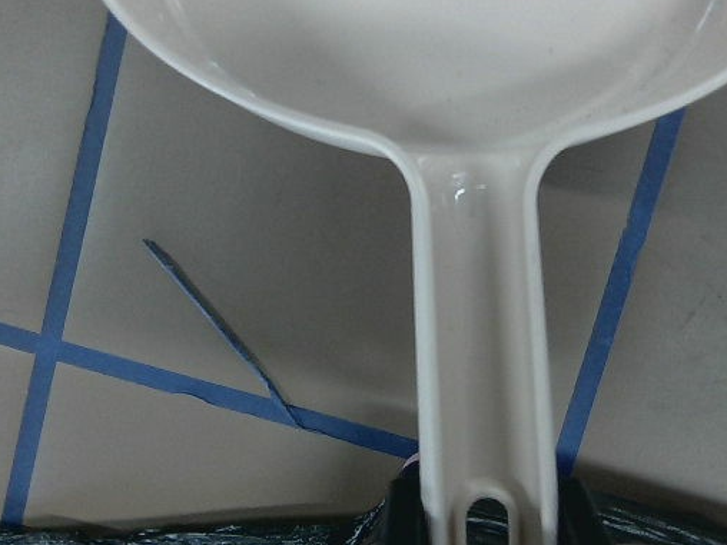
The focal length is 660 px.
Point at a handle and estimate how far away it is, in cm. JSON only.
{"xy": [485, 434], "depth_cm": 15.2}
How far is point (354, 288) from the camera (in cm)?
29.3
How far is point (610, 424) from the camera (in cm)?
29.5
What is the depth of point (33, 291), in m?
0.30
